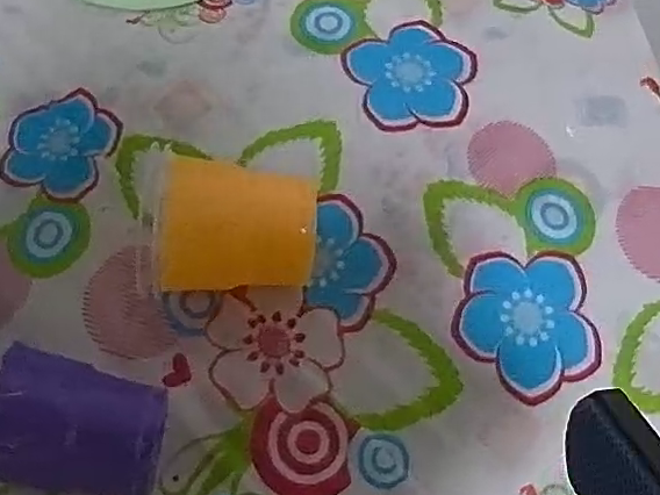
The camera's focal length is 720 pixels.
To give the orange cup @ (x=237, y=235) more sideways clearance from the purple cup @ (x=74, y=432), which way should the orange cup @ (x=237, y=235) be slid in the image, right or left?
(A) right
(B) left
A

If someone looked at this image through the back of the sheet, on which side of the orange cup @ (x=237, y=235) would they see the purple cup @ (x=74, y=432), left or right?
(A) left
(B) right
B

